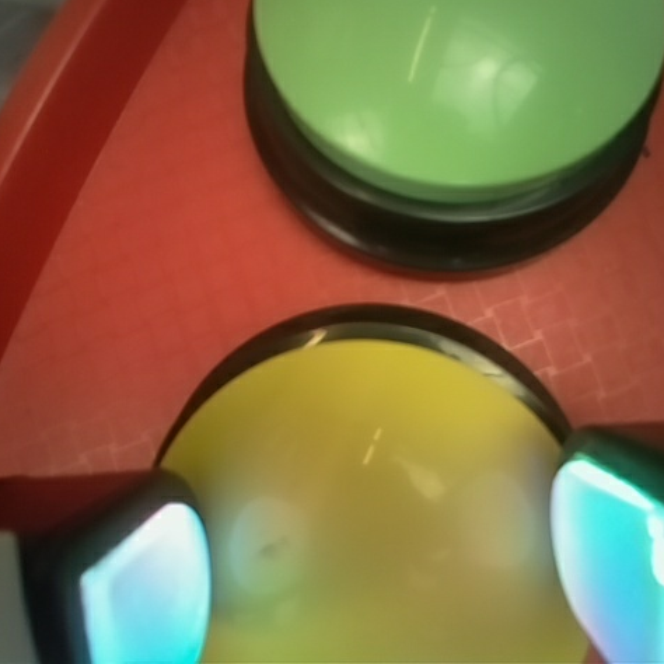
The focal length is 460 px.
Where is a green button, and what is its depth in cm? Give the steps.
Position in the image: (440, 95)
Endpoints: (282, 96), (647, 96)
Apparent size = 647 − 282 = 365 px
Actual size ≈ 5.8 cm
Distance from the camera = focal length × actual size ÷ apparent size = 460 × 5.8 ÷ 365 = 7.3 cm
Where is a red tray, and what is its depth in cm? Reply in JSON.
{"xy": [132, 243], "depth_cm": 9.9}
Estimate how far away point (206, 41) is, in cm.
10.2
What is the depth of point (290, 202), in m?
0.091
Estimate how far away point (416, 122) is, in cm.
6.9
